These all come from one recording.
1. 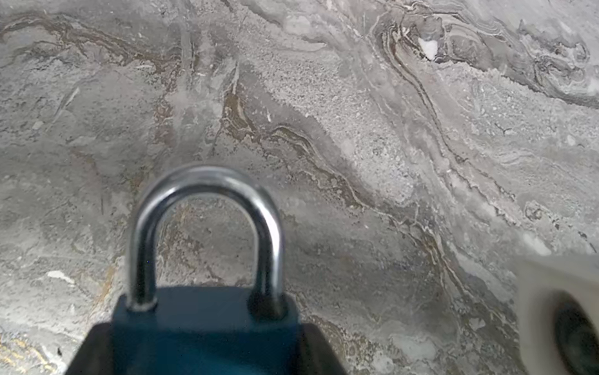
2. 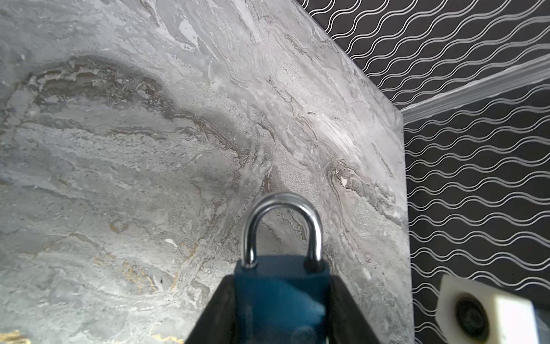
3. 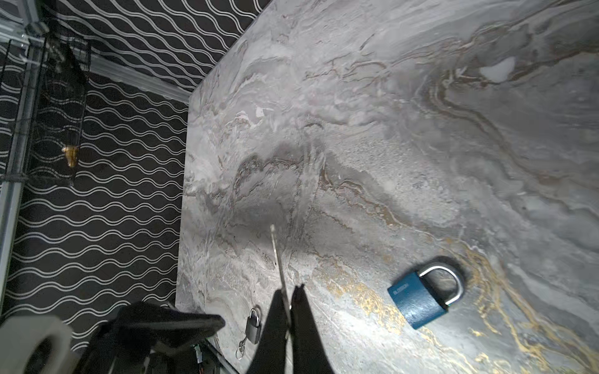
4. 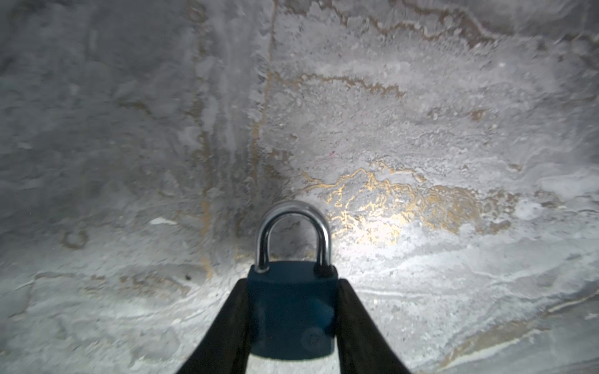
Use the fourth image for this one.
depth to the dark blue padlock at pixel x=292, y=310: 8.2 cm.
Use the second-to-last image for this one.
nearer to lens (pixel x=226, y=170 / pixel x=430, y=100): Pixel x=430, y=100.
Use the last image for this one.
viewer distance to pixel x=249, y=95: 11.3 cm.
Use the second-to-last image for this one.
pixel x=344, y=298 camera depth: 25.9 cm.
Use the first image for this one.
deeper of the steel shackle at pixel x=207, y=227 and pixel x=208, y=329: The steel shackle at pixel x=207, y=227.
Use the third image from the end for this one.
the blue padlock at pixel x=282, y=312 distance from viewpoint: 7.8 cm.
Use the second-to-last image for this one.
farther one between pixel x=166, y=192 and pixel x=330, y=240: Pixel x=166, y=192.
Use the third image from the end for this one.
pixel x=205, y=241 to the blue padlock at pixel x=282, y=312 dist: 20.9 cm.
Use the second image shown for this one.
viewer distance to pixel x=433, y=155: 65.1 cm.
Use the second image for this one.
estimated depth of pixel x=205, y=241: 26.7 cm.
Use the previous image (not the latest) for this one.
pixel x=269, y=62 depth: 43.0 cm.
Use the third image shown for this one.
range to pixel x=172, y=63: 69.7 cm.
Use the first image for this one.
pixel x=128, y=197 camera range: 24.4 cm.
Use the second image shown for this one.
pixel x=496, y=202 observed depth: 50.7 cm.
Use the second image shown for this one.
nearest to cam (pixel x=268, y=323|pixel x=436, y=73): Pixel x=268, y=323.
